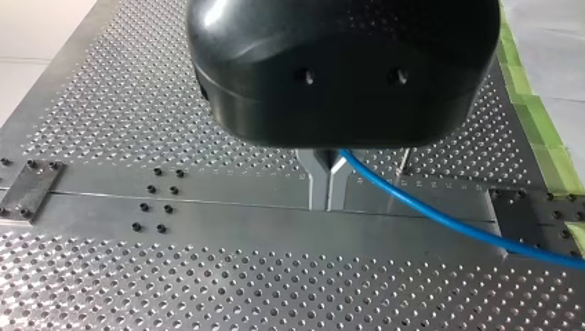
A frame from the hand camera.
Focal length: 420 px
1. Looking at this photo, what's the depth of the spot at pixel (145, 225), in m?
0.518 m
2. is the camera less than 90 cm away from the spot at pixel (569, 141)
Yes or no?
yes
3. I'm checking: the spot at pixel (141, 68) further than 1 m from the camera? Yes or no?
no
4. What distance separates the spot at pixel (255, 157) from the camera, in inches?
23.5 in
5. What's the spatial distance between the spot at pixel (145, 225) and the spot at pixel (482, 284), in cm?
40.3 cm
